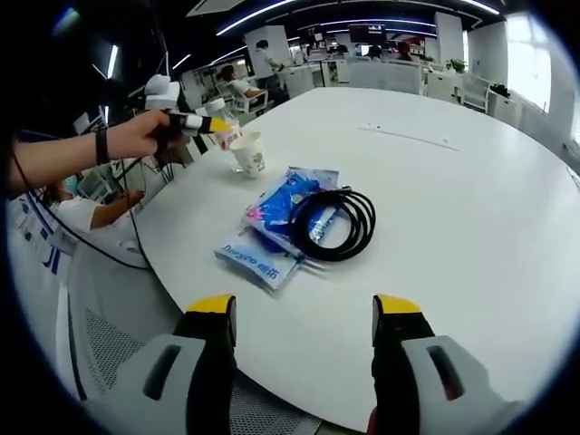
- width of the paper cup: 55 millimetres
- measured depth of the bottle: 323 millimetres
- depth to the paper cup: 334 millimetres
